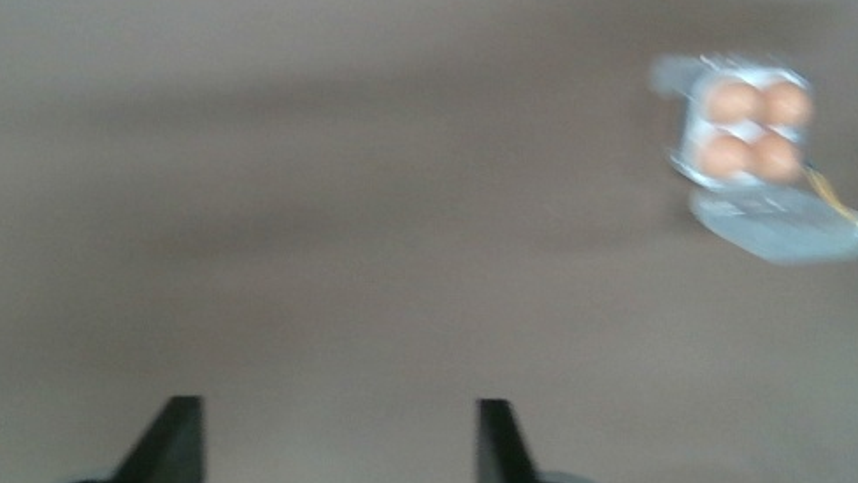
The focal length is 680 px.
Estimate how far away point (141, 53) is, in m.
0.487
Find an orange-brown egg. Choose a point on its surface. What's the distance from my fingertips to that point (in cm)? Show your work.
Where the fingertips would meet: pixel (340, 428), depth: about 16.4 cm
Orange-brown egg: pixel (734, 100), depth: about 55.3 cm
Ahead = object depth - fingertip depth = 55.3 - 16.4 = 38.9 cm
Right of the fingertips: about 29.8 cm
Down from the fingertips: about -11.9 cm
Distance = sqrt(ahead^2 + right^2 + down^2) = sqrt(38.9^2 + 29.8^2 + (-11.9)^2) = 50.4 cm
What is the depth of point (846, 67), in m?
0.620
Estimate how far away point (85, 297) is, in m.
0.537
